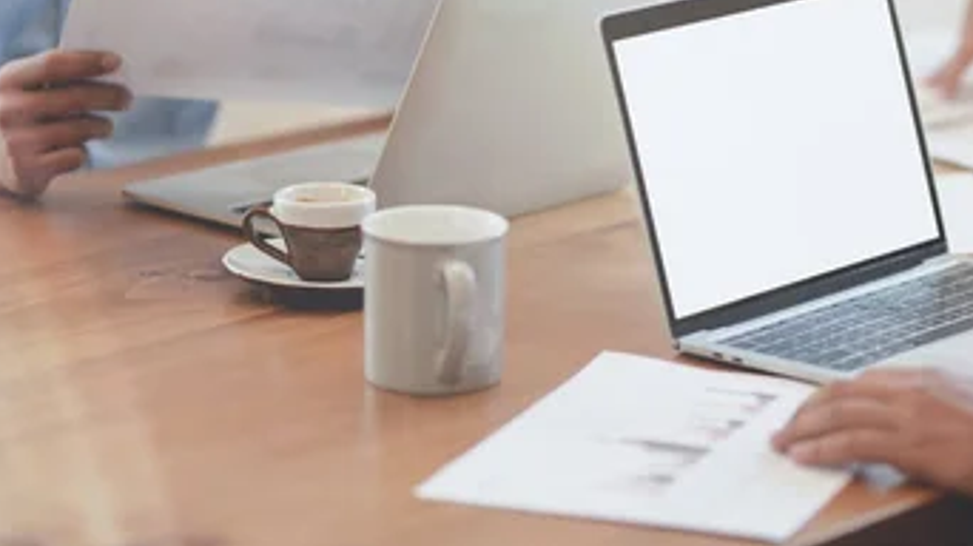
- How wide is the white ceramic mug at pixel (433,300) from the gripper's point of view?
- The breadth of the white ceramic mug at pixel (433,300) is about 0.09 metres.
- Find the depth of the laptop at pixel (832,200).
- In camera coordinates, the laptop at pixel (832,200) has a depth of 1.87 metres.
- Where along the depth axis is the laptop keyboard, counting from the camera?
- In this image, the depth of the laptop keyboard is roughly 1.82 metres.
